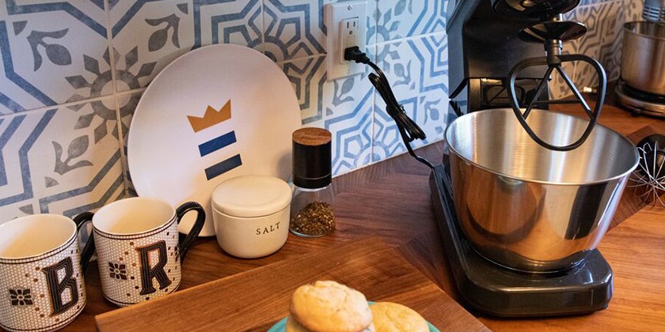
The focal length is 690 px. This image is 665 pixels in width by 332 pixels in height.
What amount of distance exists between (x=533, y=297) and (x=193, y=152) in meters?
0.50

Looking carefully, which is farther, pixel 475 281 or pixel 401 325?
pixel 475 281

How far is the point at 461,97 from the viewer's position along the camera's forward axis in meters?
1.08

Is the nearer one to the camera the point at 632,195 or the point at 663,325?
the point at 663,325

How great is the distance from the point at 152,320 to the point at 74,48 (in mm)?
338

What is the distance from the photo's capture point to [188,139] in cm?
98

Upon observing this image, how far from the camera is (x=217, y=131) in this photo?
3.31 ft

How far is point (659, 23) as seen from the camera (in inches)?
59.6

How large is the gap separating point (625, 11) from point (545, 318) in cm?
107

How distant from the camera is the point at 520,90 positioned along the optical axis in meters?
1.07

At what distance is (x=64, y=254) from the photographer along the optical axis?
77 cm

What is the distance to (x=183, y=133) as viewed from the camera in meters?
0.97

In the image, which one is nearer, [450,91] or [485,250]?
[485,250]

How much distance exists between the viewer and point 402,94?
1.24 m

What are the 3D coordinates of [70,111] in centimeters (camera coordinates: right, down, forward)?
(-32, -7, 87)

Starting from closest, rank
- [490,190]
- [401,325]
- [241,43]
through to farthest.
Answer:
[401,325] → [490,190] → [241,43]

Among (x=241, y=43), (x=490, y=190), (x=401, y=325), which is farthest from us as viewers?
(x=241, y=43)

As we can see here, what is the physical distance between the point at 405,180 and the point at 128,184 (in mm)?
468

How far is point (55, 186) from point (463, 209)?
509 mm

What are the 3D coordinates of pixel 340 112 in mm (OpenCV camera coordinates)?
(15, -89, 1164)

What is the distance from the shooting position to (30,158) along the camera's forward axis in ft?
2.82

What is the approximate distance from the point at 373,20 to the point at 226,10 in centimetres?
27

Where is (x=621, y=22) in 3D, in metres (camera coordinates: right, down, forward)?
(0.70, -0.35, 1.64)
